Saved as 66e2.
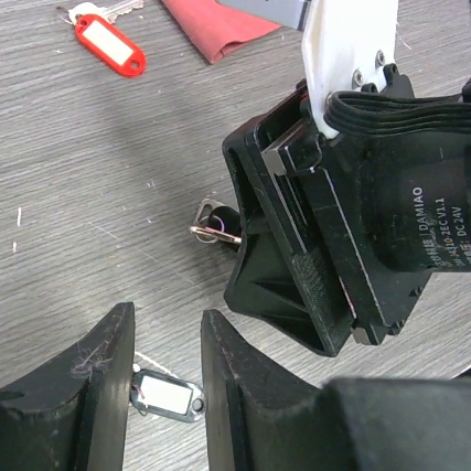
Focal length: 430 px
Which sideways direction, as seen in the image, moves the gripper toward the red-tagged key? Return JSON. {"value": "left"}
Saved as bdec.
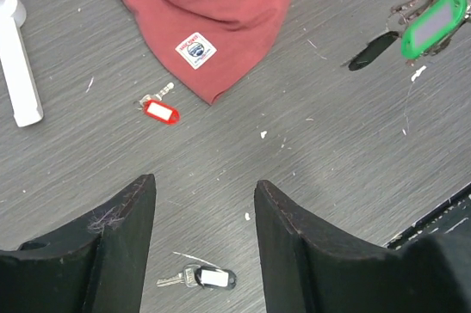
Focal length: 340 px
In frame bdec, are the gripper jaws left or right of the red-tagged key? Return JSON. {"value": "right"}
